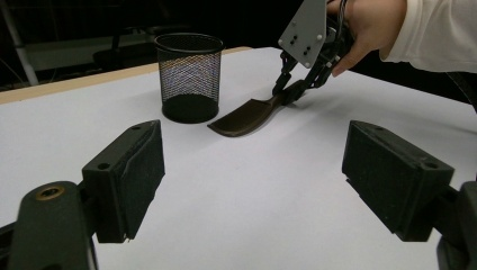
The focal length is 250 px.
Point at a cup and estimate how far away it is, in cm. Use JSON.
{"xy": [182, 86], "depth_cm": 30.2}
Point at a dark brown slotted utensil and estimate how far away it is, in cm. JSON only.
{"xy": [244, 119], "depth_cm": 34.3}
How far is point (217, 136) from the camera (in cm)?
31.5
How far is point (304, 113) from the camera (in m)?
0.388
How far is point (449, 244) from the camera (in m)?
0.066
